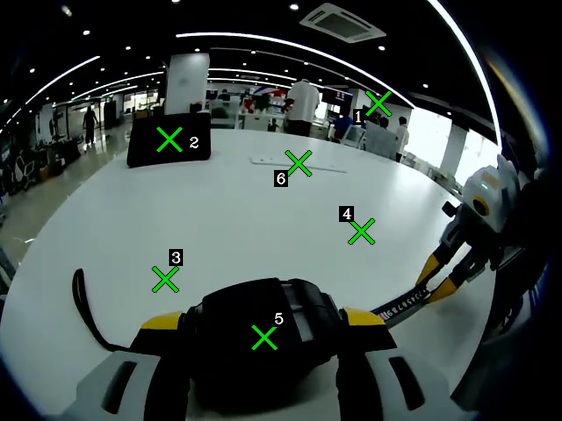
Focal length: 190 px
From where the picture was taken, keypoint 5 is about 6.0 cm away.
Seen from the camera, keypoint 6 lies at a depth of 46.8 cm.
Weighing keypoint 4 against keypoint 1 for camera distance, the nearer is keypoint 4.
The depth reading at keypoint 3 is 15.5 cm.
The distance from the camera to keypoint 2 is 39.2 cm.
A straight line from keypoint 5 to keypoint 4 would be 24.8 cm long.
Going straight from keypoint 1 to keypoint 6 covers 765.8 cm.
